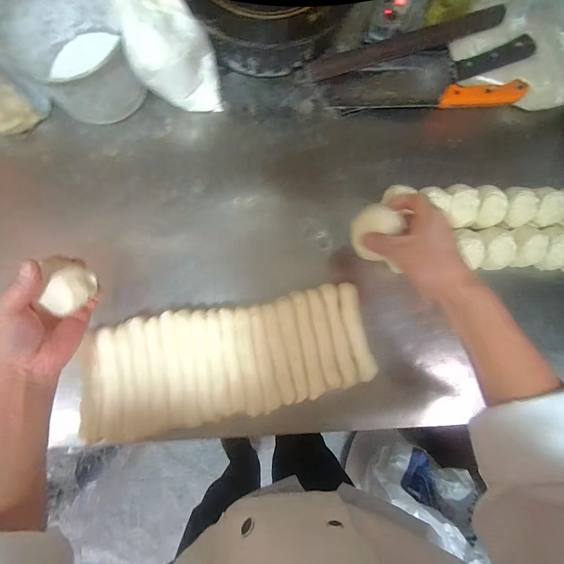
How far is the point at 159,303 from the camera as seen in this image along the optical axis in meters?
0.411

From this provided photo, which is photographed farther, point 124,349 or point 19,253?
point 19,253

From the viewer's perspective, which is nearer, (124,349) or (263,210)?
(124,349)

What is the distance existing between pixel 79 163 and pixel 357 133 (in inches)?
16.47

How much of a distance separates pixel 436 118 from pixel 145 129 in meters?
0.443

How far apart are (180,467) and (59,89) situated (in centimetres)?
118.8

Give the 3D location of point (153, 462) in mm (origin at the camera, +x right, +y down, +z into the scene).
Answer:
(-472, 662, 1075)

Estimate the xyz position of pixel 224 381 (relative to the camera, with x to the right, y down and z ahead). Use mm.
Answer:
(-73, 126, 370)

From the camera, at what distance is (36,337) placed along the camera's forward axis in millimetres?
274

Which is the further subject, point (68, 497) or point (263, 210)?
point (68, 497)

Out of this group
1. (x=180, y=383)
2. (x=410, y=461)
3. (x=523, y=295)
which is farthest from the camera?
(x=410, y=461)

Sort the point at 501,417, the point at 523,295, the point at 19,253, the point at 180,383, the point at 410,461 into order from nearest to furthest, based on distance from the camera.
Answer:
the point at 501,417, the point at 180,383, the point at 19,253, the point at 523,295, the point at 410,461

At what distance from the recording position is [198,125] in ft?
1.467

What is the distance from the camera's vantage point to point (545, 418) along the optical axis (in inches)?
9.53

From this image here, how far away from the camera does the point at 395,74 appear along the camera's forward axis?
1.486 feet

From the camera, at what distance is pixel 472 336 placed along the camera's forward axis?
0.910 feet

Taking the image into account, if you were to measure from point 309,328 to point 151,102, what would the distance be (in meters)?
0.415

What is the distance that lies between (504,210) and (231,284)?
401 millimetres

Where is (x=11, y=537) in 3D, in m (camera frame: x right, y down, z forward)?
(-0.204, 0.192, 0.220)

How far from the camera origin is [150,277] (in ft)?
1.365

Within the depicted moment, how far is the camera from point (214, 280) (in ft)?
1.379

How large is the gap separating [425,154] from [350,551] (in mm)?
506

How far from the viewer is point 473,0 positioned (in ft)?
1.417
